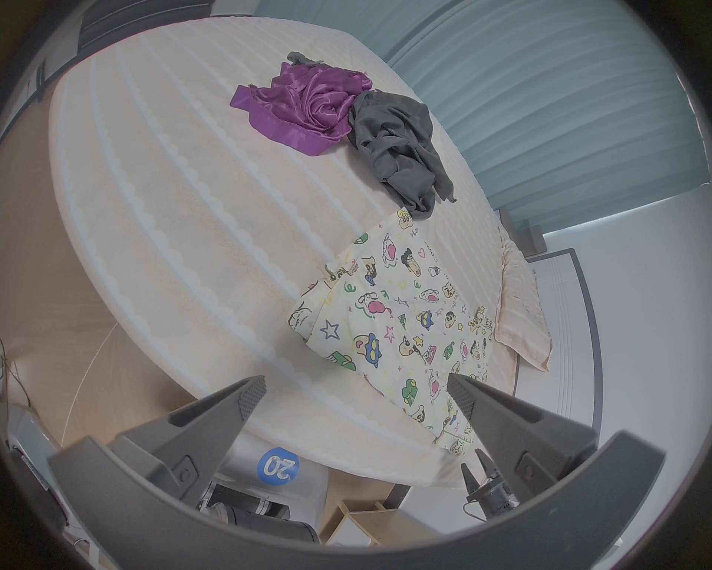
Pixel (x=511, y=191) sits 1.156 metres from the camera.
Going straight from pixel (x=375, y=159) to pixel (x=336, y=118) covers 0.102 metres.
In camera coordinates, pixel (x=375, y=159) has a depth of 0.294 metres.
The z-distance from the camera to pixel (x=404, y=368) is 0.306 metres.
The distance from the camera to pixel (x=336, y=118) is 0.267 metres.
